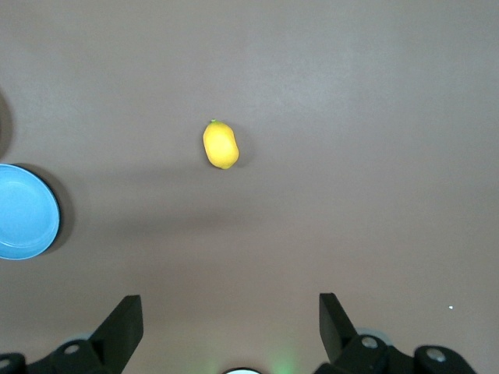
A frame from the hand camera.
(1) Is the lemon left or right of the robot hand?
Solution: left
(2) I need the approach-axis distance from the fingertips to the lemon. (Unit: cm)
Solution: 37.6
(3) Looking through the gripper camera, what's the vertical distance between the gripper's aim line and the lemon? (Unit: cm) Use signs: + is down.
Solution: -9.0
